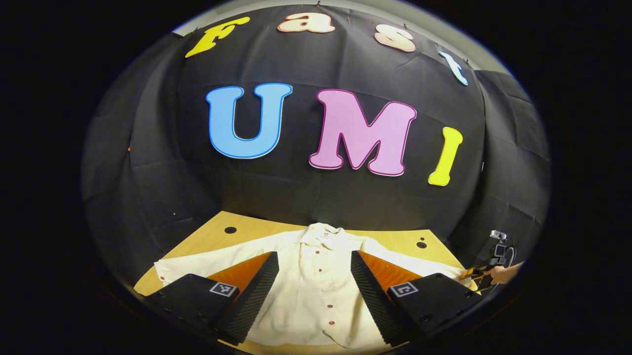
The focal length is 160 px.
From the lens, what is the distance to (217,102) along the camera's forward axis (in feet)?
1.442

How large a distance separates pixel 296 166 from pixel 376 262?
1.544 ft

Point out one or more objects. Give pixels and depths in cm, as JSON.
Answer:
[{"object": "cream shirt", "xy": [316, 291], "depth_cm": 32.3}, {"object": "wooden table", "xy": [217, 236], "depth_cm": 49.8}]

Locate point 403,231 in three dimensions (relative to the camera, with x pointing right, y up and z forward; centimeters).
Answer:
(42.7, -27.6, 64.8)

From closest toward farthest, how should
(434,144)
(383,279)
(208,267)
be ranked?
(383,279)
(208,267)
(434,144)

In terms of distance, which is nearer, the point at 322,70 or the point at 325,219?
the point at 322,70

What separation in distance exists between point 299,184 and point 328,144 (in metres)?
0.197

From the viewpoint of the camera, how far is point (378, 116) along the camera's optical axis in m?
0.453

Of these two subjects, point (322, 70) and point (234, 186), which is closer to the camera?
point (322, 70)

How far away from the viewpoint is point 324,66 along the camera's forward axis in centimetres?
40.1

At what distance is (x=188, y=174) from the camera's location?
22.93 inches

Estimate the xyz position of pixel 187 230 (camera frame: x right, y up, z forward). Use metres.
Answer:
(-0.707, -0.310, 0.616)

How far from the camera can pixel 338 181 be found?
0.564 metres

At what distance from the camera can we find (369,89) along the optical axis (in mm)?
424

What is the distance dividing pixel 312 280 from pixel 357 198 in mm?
372

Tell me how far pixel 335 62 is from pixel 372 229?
77.6 cm

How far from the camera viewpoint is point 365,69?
0.395 metres

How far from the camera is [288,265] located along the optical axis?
417 mm
